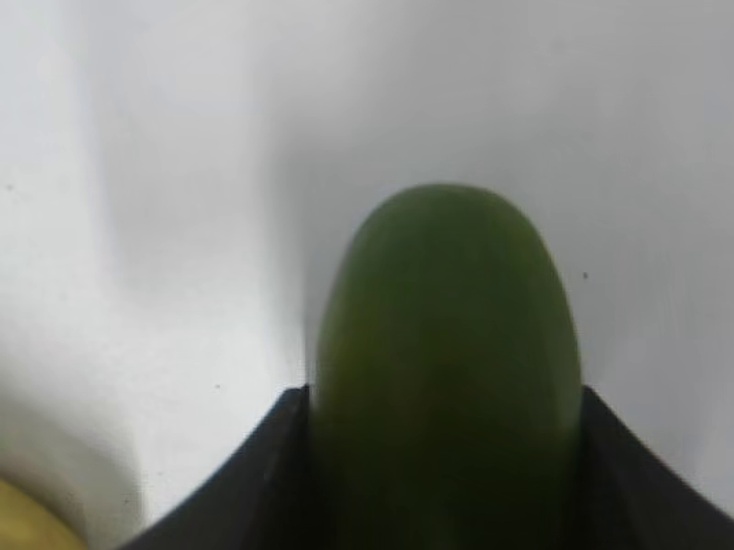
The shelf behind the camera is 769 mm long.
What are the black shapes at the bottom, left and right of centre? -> Gripper fingers
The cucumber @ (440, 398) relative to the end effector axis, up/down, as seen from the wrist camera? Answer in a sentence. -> In the end effector's frame, the cucumber @ (440, 398)'s up/down displacement from the approach line is 0.025 m up.
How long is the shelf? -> The shelf is 769 mm long.
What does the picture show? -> A dark green, round-ended object sits between two black gripper fingers above a pale, speckled surface, with part of a yellow object in the bottom left corner.
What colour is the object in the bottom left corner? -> The object in the bottom left corner is yellow.
